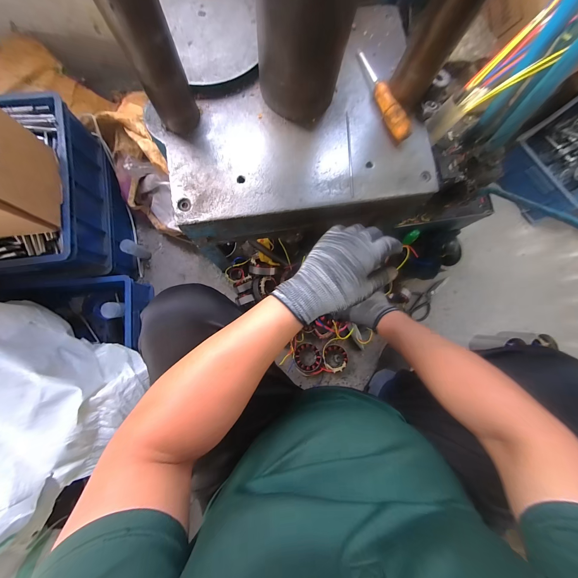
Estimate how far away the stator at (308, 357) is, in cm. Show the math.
Edges: (308, 342), (308, 376)
Physical span parallel to the image plane ≈ 11.1 cm
Span in the image = 376 - 342 = 34 px
Focal length ≈ 250 px
Distance from the camera = focal length · physical span / span in the image = 250 · 11.1 / 34 = 81.6 cm
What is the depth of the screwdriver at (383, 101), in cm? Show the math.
Edges: (358, 51), (406, 139)
Physical span parallel to the image plane ≈ 17.5 cm
Span in the image = √((406 - 358)² + (139 - 51)²) = 100 px
Distance from the camera = focal length · physical span / span in the image = 250 · 17.5 / 100 = 43.8 cm
